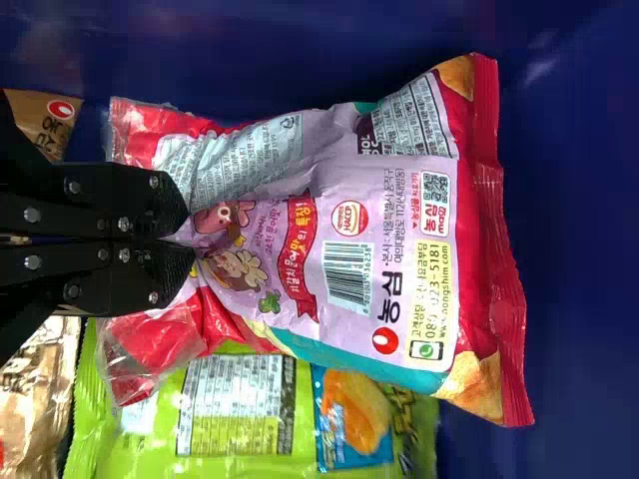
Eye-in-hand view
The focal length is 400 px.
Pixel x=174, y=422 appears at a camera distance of 19.9 cm.
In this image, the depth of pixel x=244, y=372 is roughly 20.9 cm.
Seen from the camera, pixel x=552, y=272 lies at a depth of 19.2 cm.
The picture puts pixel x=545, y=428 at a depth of 18.8 cm.
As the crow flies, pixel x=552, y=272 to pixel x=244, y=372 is 16.5 cm.
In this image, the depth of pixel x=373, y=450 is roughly 21.2 cm.
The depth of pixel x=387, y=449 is 21.6 cm.
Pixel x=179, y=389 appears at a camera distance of 20.3 cm.
